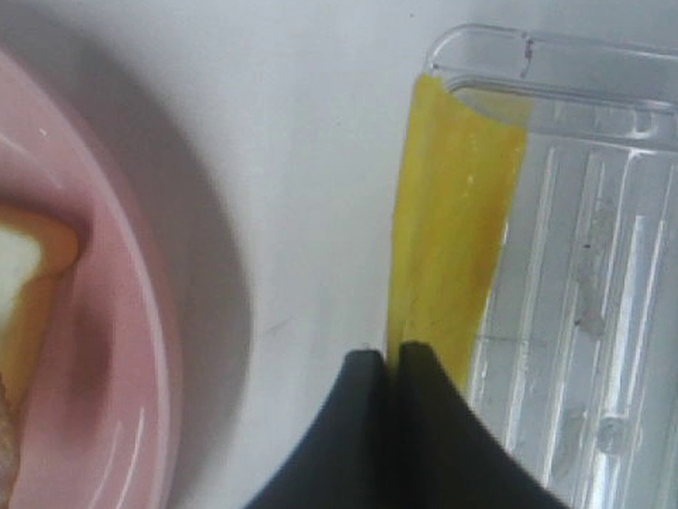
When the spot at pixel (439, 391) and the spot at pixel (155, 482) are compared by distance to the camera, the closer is the spot at pixel (439, 391).
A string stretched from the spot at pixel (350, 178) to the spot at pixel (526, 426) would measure eight centimetres.
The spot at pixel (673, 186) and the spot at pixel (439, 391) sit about twelve centimetres from each other.
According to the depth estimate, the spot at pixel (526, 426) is twenty centimetres from the camera.
